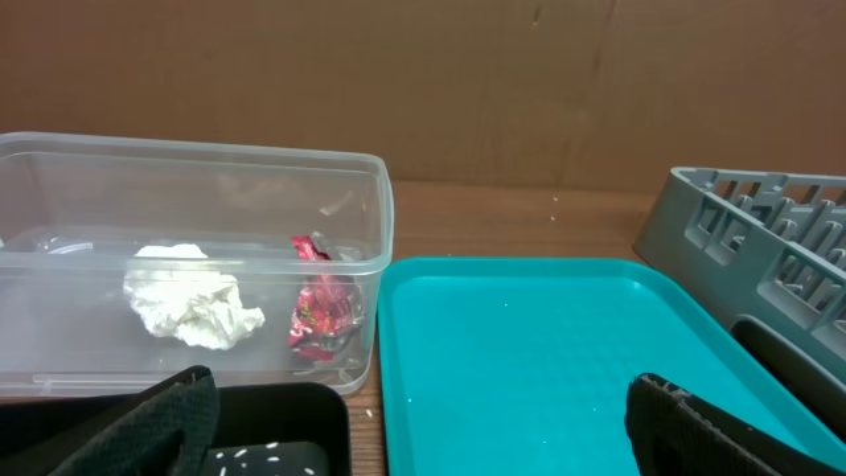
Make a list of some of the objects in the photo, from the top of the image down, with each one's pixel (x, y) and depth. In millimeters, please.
1. clear plastic container: [78, 213]; 386 mm
2. gray dish rack: [764, 253]; 369 mm
3. crumpled white tissue: [202, 308]; 288 mm
4. red candy wrapper: [324, 317]; 268 mm
5. turquoise plastic tray: [491, 366]; 328 mm
6. black tray: [288, 429]; 251 mm

